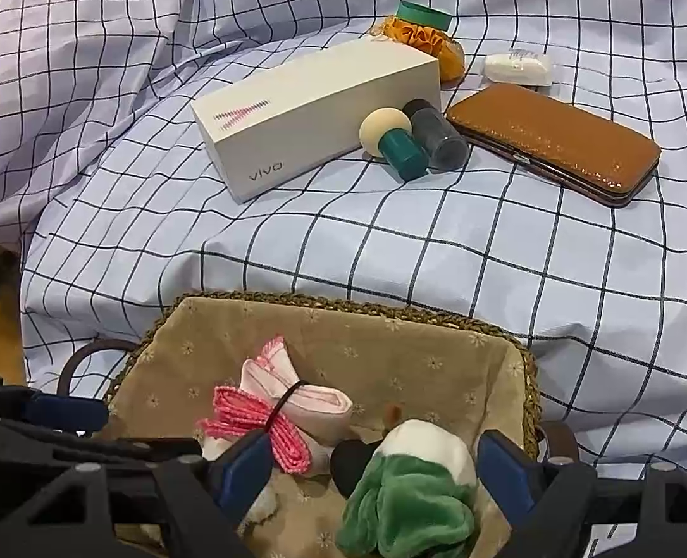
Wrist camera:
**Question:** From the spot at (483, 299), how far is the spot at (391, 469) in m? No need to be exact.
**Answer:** 0.10

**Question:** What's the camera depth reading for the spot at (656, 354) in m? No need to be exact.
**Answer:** 0.21

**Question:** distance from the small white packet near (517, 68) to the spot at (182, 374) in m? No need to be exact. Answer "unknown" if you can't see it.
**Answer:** 0.37

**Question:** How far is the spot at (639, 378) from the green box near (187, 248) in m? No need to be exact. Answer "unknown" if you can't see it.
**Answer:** unknown

